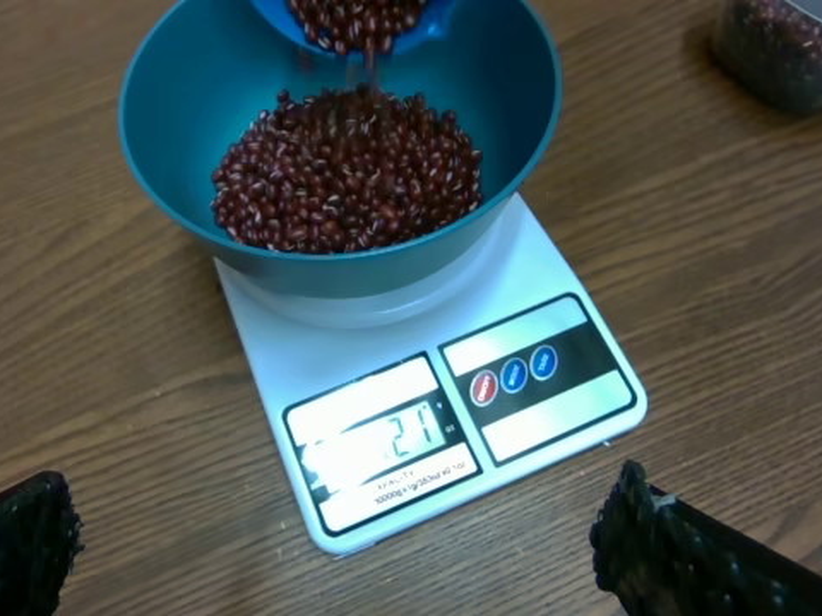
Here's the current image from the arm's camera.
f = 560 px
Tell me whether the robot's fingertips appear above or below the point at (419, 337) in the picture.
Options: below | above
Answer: below
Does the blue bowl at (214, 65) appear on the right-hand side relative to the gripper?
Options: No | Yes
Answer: No
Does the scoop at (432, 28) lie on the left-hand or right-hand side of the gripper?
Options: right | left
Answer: right
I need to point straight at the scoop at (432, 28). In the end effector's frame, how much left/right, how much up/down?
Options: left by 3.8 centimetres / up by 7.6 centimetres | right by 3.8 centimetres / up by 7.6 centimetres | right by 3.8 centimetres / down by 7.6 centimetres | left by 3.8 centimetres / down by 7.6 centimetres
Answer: right by 3.8 centimetres / up by 7.6 centimetres
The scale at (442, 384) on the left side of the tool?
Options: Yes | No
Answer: No
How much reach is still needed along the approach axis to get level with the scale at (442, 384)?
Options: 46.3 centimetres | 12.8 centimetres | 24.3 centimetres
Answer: 12.8 centimetres
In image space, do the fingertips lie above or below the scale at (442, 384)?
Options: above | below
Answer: below
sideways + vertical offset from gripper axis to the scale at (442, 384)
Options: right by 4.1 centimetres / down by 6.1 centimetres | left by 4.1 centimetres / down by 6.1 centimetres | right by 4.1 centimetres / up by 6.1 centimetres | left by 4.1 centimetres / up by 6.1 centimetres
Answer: right by 4.1 centimetres / down by 6.1 centimetres
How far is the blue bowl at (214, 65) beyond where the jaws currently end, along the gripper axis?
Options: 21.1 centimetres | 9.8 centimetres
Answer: 21.1 centimetres
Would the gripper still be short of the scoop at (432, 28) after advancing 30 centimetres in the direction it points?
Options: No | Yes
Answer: No
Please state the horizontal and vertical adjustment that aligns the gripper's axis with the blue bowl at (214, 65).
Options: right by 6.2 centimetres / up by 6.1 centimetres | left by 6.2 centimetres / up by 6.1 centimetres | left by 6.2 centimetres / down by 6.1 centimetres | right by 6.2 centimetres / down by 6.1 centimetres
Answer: left by 6.2 centimetres / up by 6.1 centimetres
